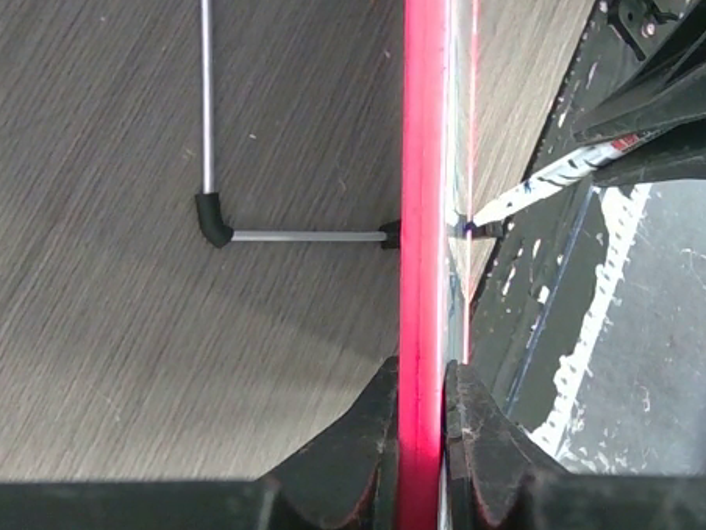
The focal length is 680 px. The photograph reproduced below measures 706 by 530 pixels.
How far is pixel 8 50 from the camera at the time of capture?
10.93 inches

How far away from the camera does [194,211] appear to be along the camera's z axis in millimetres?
321

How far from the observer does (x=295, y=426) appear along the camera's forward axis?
0.356 metres

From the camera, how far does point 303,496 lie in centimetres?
7.4

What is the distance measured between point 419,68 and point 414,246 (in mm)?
26

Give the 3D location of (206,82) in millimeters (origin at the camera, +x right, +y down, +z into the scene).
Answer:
(-65, -83, 319)

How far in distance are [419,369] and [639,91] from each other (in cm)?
17.6

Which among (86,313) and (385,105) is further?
(385,105)

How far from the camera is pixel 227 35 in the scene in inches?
12.81

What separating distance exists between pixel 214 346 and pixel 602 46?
1.153 ft

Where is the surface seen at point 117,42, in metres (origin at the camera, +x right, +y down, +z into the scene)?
(-0.097, -0.093, 0.299)

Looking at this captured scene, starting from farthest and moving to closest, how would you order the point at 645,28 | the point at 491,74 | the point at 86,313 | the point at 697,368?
the point at 697,368 > the point at 645,28 > the point at 491,74 > the point at 86,313

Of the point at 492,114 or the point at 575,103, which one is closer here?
the point at 492,114

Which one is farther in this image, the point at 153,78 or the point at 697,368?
the point at 697,368

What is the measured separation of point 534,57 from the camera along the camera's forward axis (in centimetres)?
44.3

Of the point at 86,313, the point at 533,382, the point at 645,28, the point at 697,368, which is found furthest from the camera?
the point at 697,368

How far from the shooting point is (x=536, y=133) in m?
0.449

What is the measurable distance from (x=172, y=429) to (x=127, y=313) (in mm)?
58

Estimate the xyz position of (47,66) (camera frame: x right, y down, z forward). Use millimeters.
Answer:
(-120, -78, 285)

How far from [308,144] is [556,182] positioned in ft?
0.481

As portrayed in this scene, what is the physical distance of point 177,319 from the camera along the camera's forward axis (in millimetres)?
319

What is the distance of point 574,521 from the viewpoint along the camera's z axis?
1.36 inches

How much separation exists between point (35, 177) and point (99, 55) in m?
0.057
